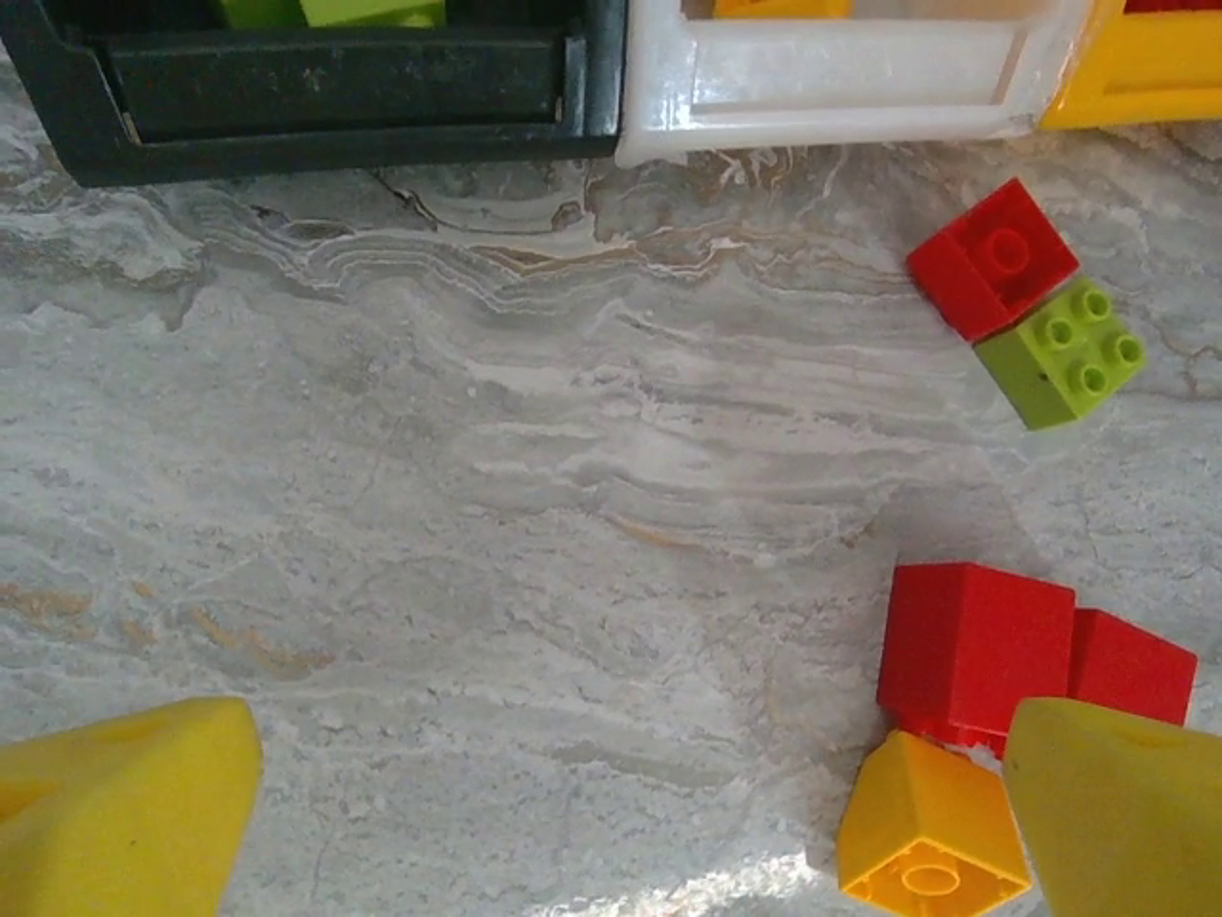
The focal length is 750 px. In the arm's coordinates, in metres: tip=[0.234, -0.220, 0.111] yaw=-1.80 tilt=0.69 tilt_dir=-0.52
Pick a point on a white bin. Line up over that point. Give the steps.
White bin: at (841, 85)
Going straight down, the gripper lands at: (542, 680)
Gap right in the image: about 0.067 m
Gap up in the image: about 0.146 m
Image right, in the arm's axes = (cos(yaw), sin(yaw)) = (cos(-1.80), sin(-1.80)) = (-0.227, -0.974)
Image up, in the arm's axes = (-sin(yaw), cos(yaw)) = (0.974, -0.227)
Move = gap right * image right + gap up * image up = 0.067 * (-0.227, -0.974) + 0.146 * (0.974, -0.227) = (0.127, -0.098) m
Goal = tip + move = (0.234, -0.220) + (0.127, -0.098) = (0.361, -0.318) m
Distance to move = sqrt(0.127^2 + (-0.098)^2) = 0.160 m
Already lined up (within 0.02 m)? 0.160 >= 0.02, so no
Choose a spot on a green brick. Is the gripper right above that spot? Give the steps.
Green brick: at (1066, 350)
Going straight down, the gripper lands at: (542, 680)
Gap right in the image: about 0.144 m
Gap up in the image: about 0.090 m
Image right, in the arm's axes = (cos(yaw), sin(yaw)) = (cos(-1.80), sin(-1.80)) = (-0.227, -0.974)
Image up, in the arm's axes = (-sin(yaw), cos(yaw)) = (0.974, -0.227)
Move = gap right * image right + gap up * image up = 0.144 * (-0.227, -0.974) + 0.090 * (0.974, -0.227) = (0.055, -0.161) m
Goal = tip + move = (0.234, -0.220) + (0.055, -0.161) = (0.289, -0.381) m
Distance to move = sqrt(0.055^2 + (-0.161)^2) = 0.170 m
Lined up (within 0.02 m)? 0.170 >= 0.02, so no
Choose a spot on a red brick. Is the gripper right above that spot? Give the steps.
Red brick: at (991, 258)
Going straight down, the gripper lands at: (542, 680)
Gap right in the image: about 0.118 m
Gap up in the image: about 0.113 m
Image right, in the arm's axes = (cos(yaw), sin(yaw)) = (cos(-1.80), sin(-1.80)) = (-0.227, -0.974)
Image up, in the arm's axes = (-sin(yaw), cos(yaw)) = (0.974, -0.227)
Move = gap right * image right + gap up * image up = 0.118 * (-0.227, -0.974) + 0.113 * (0.974, -0.227) = (0.083, -0.141) m
Goal = tip + move = (0.234, -0.220) + (0.083, -0.141) = (0.317, -0.361) m
Distance to move = sqrt(0.083^2 + (-0.141)^2) = 0.164 m
Lined up (within 0.02 m)? 0.164 >= 0.02, so no
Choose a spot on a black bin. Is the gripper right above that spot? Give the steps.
Black bin: at (325, 85)
Going straight down, the gripper lands at: (542, 680)
Gap right in the image: about -0.054 m
Gap up in the image: about 0.126 m
Image right, in the arm's axes = (cos(yaw), sin(yaw)) = (cos(-1.80), sin(-1.80)) = (-0.227, -0.974)
Image up, in the arm's axes = (-sin(yaw), cos(yaw)) = (0.974, -0.227)
Move = gap right * image right + gap up * image up = -0.054 * (-0.227, -0.974) + 0.126 * (0.974, -0.227) = (0.135, 0.024) m
Goal = tip + move = (0.234, -0.220) + (0.135, 0.024) = (0.369, -0.196) m
Distance to move = sqrt(0.135^2 + 0.024^2) = 0.137 m
Lined up (within 0.02 m)? 0.137 >= 0.02, so no
